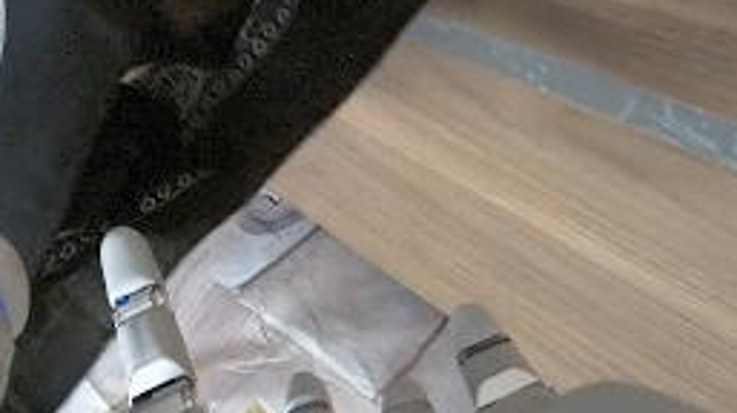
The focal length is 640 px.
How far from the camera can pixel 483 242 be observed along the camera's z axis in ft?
1.429

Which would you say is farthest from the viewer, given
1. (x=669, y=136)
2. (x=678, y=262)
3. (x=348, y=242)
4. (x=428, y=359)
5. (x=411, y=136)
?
(x=348, y=242)

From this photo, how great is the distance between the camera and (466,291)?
49.4 centimetres

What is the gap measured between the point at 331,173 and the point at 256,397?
0.611ft

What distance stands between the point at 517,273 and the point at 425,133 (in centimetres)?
10.2

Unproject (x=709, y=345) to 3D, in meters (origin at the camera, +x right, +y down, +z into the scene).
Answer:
(0.159, 0.066, 0.352)

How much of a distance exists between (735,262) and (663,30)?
3.99 inches

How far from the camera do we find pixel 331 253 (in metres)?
0.626

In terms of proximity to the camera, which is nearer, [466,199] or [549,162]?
[549,162]

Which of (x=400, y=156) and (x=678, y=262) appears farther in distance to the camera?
(x=400, y=156)

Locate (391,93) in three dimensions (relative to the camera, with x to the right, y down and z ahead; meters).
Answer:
(0.009, -0.058, 0.402)

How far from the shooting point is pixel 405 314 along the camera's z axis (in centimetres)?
57.0

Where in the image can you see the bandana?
(47,58)

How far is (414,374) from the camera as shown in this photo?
0.531 metres

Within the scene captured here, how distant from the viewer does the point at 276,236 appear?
0.656 meters

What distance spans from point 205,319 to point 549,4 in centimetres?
43.0

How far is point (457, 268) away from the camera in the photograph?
1.575 feet

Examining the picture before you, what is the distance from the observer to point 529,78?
12.63 inches
